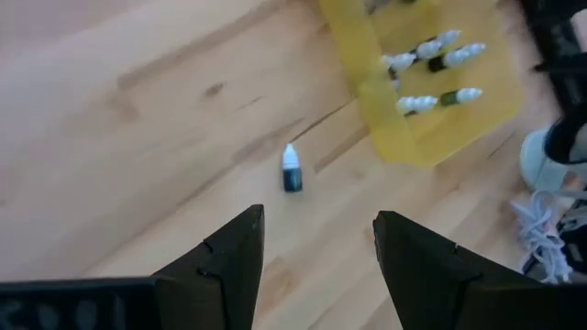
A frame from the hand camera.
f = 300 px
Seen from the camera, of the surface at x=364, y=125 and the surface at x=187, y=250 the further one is the surface at x=364, y=125.
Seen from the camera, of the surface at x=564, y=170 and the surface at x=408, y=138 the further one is the surface at x=564, y=170.
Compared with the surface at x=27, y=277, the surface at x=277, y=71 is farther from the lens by 7.8 cm.
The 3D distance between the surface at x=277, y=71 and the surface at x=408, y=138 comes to 14.9 cm.
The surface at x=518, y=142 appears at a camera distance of 45.3 cm.
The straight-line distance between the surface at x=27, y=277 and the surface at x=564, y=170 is 62.8 cm.
